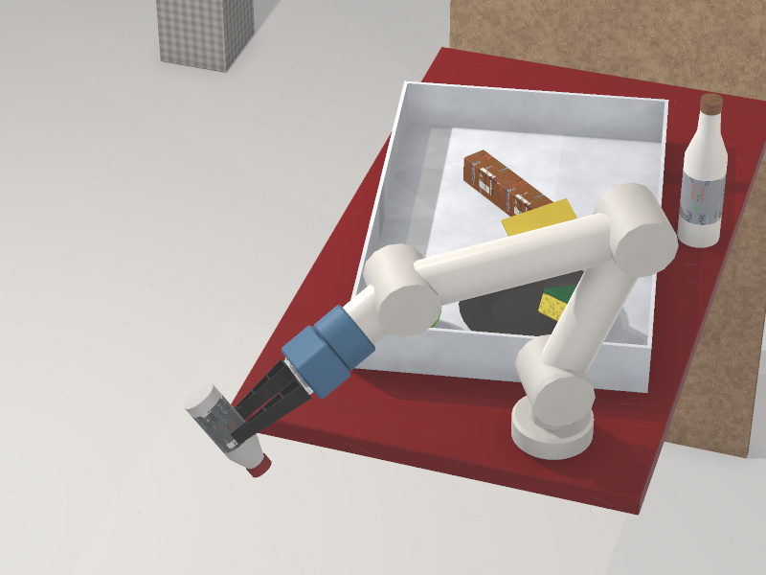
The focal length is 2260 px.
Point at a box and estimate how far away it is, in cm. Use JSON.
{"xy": [501, 184], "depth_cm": 326.3}
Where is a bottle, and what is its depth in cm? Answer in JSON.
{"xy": [223, 426], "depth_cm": 274.2}
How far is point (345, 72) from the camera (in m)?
5.114
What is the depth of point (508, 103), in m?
3.422
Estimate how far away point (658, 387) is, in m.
2.967
